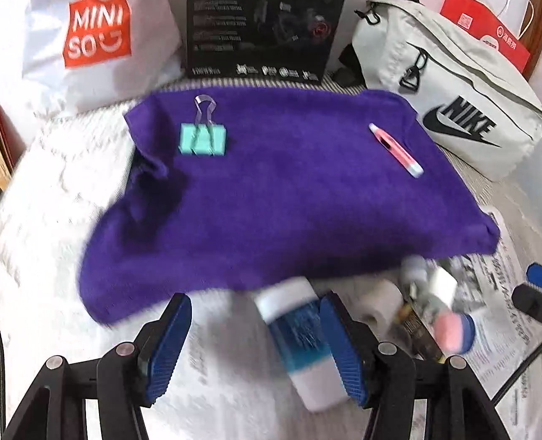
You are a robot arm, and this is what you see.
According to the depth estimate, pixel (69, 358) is 4.5 inches from the camera.
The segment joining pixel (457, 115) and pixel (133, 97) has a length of 17.9 inches.
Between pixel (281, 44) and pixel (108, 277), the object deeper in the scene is pixel (281, 44).
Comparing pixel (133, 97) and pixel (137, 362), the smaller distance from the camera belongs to pixel (137, 362).
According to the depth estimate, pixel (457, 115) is 11.0 inches from the camera.
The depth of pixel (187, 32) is 10.5 inches.
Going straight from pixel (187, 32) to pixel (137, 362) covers 14.5 inches.
